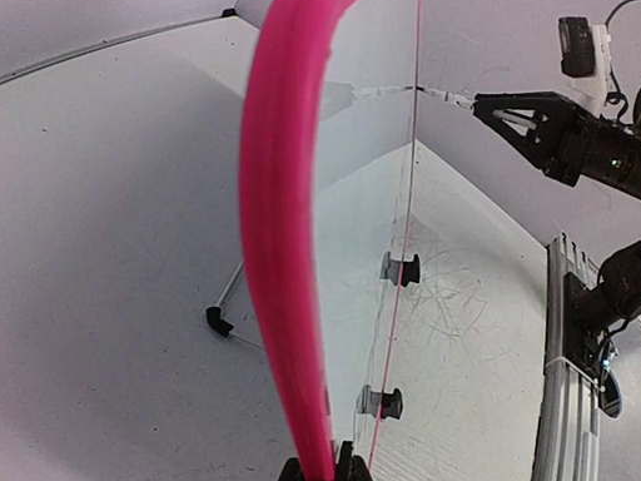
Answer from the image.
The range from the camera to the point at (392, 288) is 17.0in.
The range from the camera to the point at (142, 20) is 21.4in.
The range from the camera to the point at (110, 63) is 18.2in.
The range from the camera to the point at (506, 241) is 24.6in.
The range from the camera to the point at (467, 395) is 15.3in.
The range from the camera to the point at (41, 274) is 10.7in.
